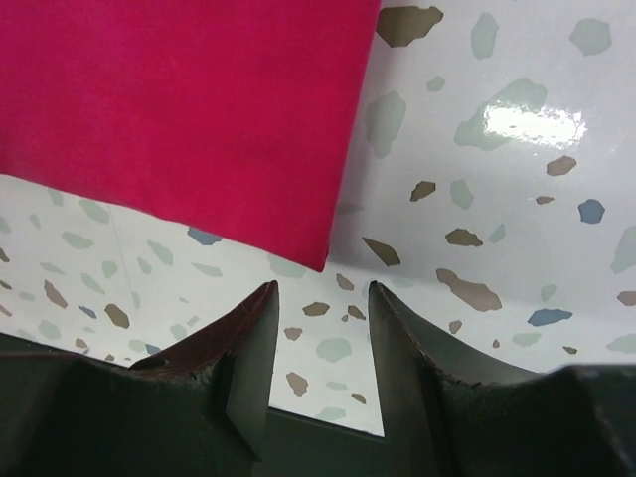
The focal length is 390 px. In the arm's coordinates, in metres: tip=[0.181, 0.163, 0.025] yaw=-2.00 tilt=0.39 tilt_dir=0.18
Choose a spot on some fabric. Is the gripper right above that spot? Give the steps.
Fabric: pixel (202, 114)
Going straight down, the gripper lands at: (334, 261)
Error right in the image ≈ -0.044 m
Error up in the image ≈ 0.061 m
Image right, in the arm's axes = (cos(yaw), sin(yaw)) = (cos(-2.00), sin(-2.00)) = (-0.416, -0.909)
Image up, in the arm's axes = (-sin(yaw), cos(yaw)) = (0.909, -0.416)
Move = error right × image right + error up × image up = -0.044 × (-0.416, -0.909) + 0.061 × (0.909, -0.416) = (0.074, 0.015) m
Goal = tip + move = (0.181, 0.163) + (0.074, 0.015) = (0.255, 0.178) m
Distance to move = √(0.074² + 0.015²) = 0.076 m
Lined up (within 0.02 m)? 0.076 ≥ 0.02, so no
